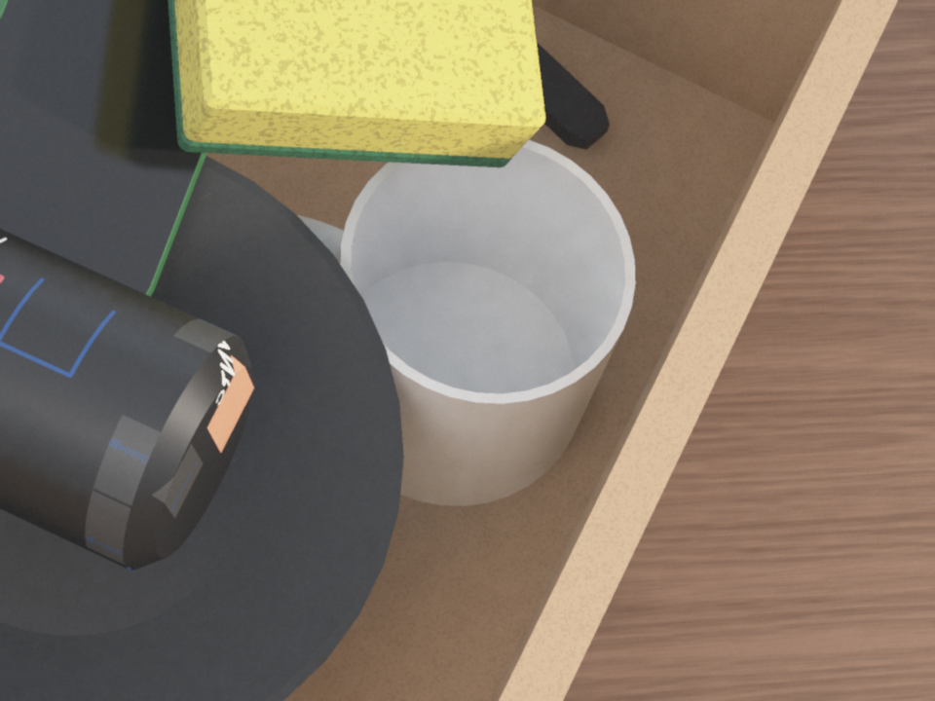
**Question:** How far into the scene is the mug at (488, 312), counting from the camera (millimetres)?
**Answer:** 802

**Question:** Compute the depth of the surface at (309, 0) in camera coordinates. Answer in millimetres.
**Answer:** 663

**Question:** Is distance camera to the surface at (200, 624) smaller than 1000 millimetres?
**Answer:** Yes

**Question:** Looking at this photo, what's the depth of the surface at (590, 460) (millimetres)?
**Answer:** 791

**Question:** Along the optical axis, what's the offset from the surface at (338, 598) to the surface at (407, 313) (millimetres)?
**Answer:** 123

**Question:** Estimate the camera's range to the surface at (749, 7). Answer in millimetres.
**Answer:** 795

**Question:** Depth estimate for the surface at (157, 387), please. Answer in millimetres.
**Answer:** 590

**Question:** how far is it the mug at (488, 312) to the surface at (590, 460)
Answer in millimetres.
**Answer:** 60

